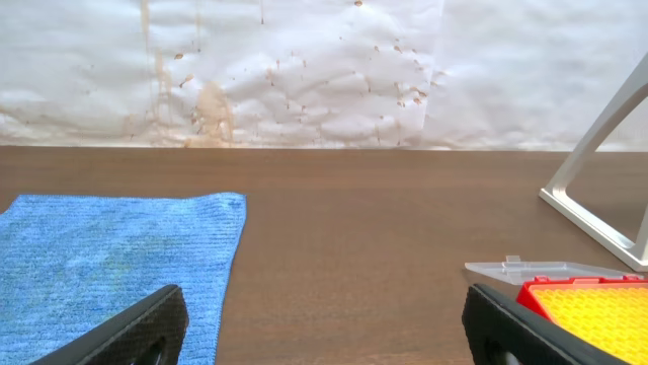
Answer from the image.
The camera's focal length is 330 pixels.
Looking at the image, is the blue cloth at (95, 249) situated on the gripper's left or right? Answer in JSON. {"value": "left"}
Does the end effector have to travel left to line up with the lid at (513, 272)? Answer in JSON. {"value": false}
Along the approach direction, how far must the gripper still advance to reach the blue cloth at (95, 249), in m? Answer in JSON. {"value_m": 0.196}
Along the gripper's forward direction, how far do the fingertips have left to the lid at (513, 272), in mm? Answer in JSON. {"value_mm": 214}
